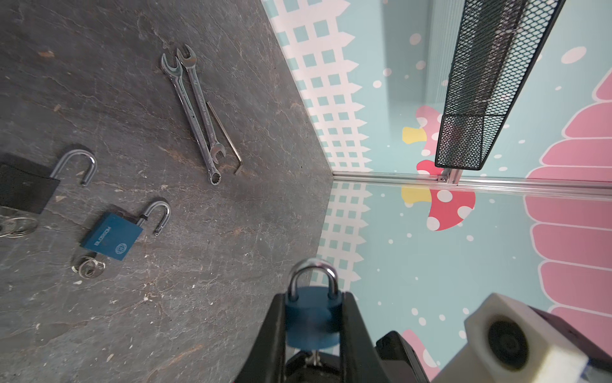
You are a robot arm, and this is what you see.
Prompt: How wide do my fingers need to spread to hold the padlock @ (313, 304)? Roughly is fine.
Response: About 2 cm, judging by the image.

